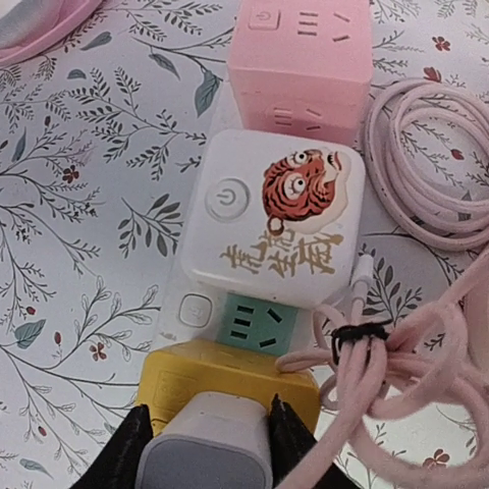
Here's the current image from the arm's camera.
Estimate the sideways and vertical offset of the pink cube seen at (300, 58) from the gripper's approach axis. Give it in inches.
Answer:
Right 1.4 in, up 4.0 in
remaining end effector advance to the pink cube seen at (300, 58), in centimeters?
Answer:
7.7 cm
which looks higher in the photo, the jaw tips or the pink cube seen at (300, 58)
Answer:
The pink cube seen at (300, 58)
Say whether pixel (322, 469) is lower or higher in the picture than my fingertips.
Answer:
Lower
